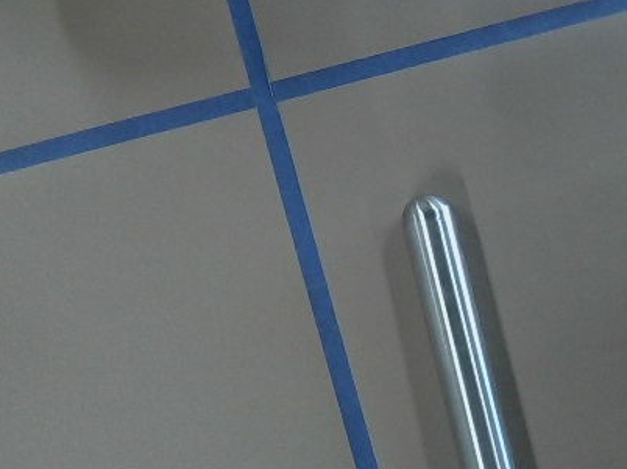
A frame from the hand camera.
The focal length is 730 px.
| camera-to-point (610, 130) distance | 33.9 cm |
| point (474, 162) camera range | 34.0 cm |
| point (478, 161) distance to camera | 34.0 cm |
